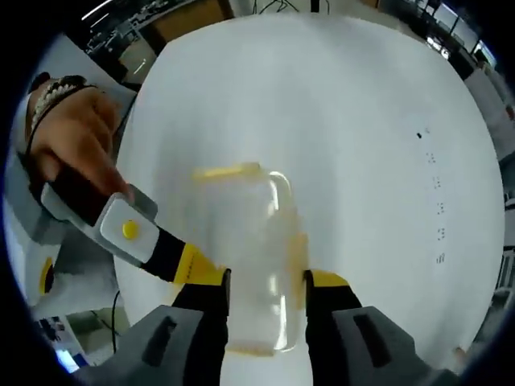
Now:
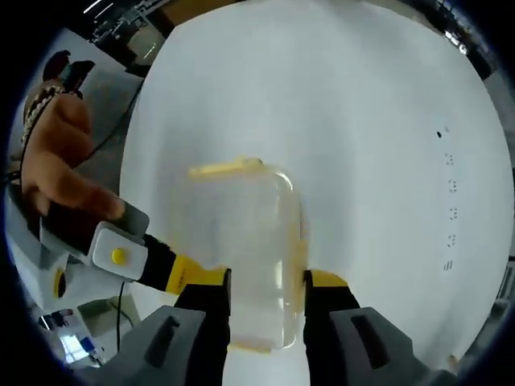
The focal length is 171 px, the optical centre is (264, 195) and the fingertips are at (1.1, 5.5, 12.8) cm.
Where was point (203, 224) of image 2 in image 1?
[202, 227]
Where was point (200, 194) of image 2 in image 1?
[200, 195]
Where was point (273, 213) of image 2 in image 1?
[273, 214]
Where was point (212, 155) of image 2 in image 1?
[208, 161]
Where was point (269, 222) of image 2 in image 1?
[269, 223]
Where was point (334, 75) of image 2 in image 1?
[321, 87]
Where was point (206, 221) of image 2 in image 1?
[206, 222]
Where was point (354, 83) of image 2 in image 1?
[339, 94]
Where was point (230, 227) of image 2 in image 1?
[230, 230]
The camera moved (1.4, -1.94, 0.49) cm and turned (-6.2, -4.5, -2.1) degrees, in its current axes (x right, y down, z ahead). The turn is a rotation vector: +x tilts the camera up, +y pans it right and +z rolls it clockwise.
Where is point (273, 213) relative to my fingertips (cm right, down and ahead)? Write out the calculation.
In image 1: (273, 214)
Lens distortion: small
With the camera's turn undone = (273, 214) rotated by (6.2, 4.5, 2.1) degrees = (286, 196)
Shift in y = 196 - 213 = -17 px
Pixels from centre = 196 - 195 = 1 px
Depth = (focal length * move down - pixels from centre * move ahead) / shift = (171 * (-1.94) - 1 * 0.49) / (-17) = (-331.74 - 0.49) / (-17) = -332.23 / (-17) = 19.5 cm
Right of the camera = (x - centre x) * depth / focal length = (273 - 264) * 19.5 / 171 = 1.0 cm
Down from the camera = (y - centre y) * depth / focal length = (213 - 195) * 19.5 / 171 = 2.1 cm
Offset = (right, down, depth) - fingertips = (1.0, 2.1, 19.5) - (1.1, 5.5, 12.8) = (-0.1, -3.4, 6.7) cm
Between the fingers? no
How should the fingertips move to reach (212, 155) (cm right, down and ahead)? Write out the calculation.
In image 1: (208, 161)
Lens distortion: small
With the camera's turn undone = (208, 161) rotated by (6.2, 4.5, 2.1) degrees = (223, 140)
Shift in y = 140 - 155 = -15 px
Pixels from centre = 140 - 195 = -55 px
Depth = (focal length * move down - pixels from centre * move ahead) / shift = (171 * (-1.94) - (-55) * 0.49) / (-15) = (-331.74 - (-26.95)) / (-15) = -304.79 / (-15) = 20.3 cm
Right of the camera: about -6.5 cm
Down from the camera: about -5.0 cm
Offset = (right, down, depth) - fingertips = (-6.5, -5.0, 20.3) - (1.1, 5.5, 12.8) = (-7.6, -10.5, 7.5) cm
Between the fingers? no
